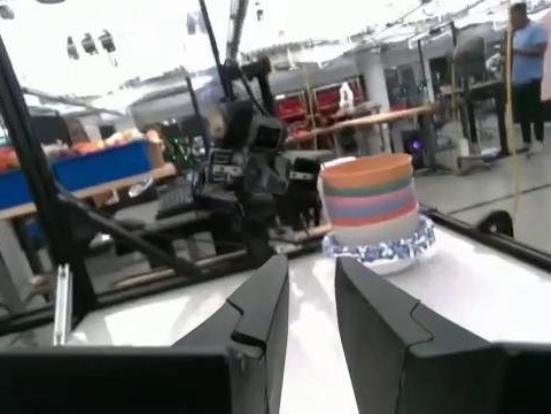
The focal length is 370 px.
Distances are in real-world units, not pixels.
What distance is there between the point at (315, 393) and the point at (12, 194)?
=> 6.1 ft
Need depth of the point at (448, 169) from the camera.
=> 11.8 ft
Is it the point at (293, 63) or the point at (255, 286) that's farther from the camera?
=> The point at (293, 63)
